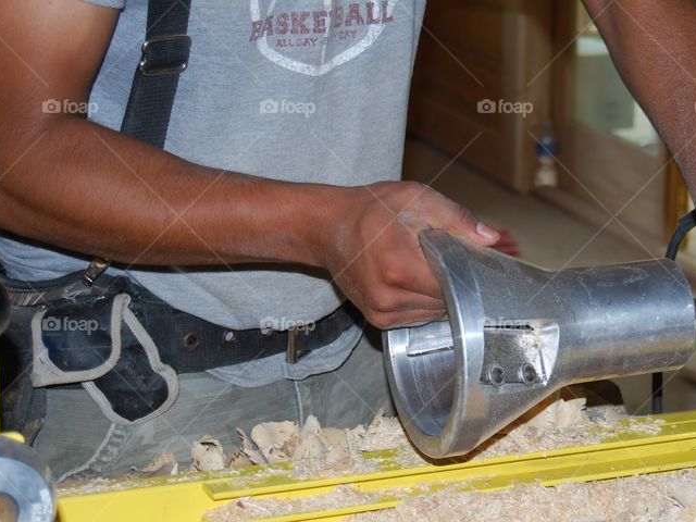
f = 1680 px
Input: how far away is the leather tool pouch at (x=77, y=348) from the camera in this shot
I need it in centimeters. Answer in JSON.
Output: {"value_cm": 162.4}
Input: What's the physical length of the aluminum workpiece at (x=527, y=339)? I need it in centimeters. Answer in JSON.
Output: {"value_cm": 25.1}
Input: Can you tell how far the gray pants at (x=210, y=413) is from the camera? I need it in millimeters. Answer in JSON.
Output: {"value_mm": 1729}
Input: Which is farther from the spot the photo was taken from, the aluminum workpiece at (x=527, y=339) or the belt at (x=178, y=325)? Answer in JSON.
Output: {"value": "belt"}
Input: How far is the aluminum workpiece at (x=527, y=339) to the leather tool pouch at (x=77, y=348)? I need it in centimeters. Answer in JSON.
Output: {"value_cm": 51.2}
